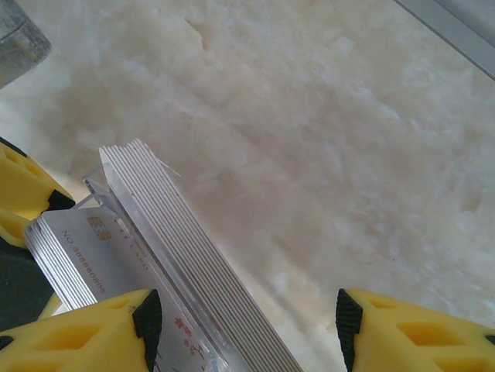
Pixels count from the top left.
TCP advance needed to reach the credit cards at column 182, row 260: 0.5 centimeters
sideways offset of the credit cards at column 182, row 260 from fingertips: Left by 2.0 centimeters
Cam view up-or-down from the tool axis for the credit cards at column 182, row 260: Up
